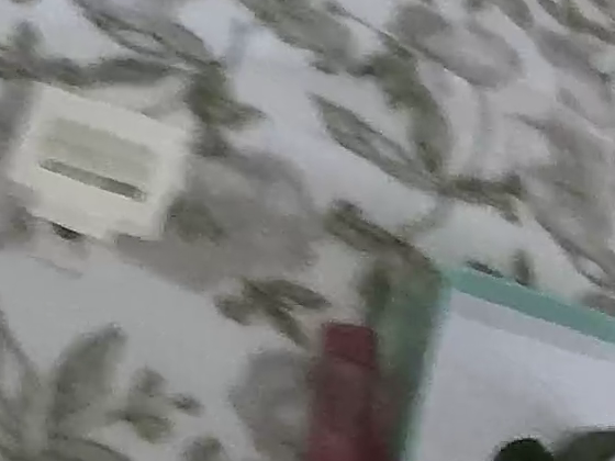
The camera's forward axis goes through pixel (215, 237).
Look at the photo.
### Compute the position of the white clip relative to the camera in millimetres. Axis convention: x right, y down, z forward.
(-36, -29, 206)

